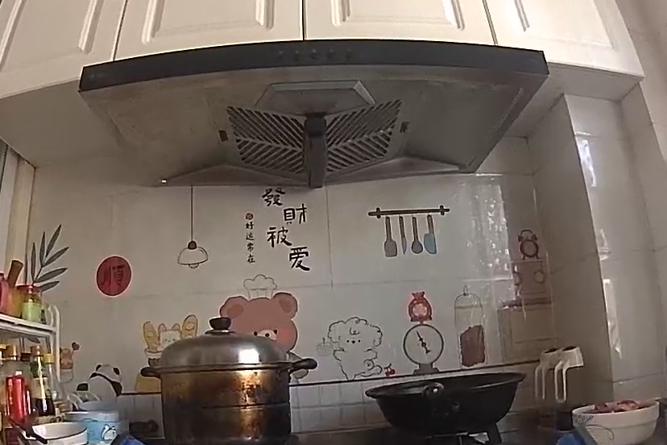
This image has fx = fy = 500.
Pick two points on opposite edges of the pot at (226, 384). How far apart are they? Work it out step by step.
Actual span ≈ 27.4 cm
Edge pixels: (159, 362), (291, 426)
Span in pixels = √((291 - 159)² + (426 - 362)²) = 147 px
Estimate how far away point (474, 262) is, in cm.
130.1
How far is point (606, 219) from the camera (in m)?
1.067
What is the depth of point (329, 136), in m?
1.045
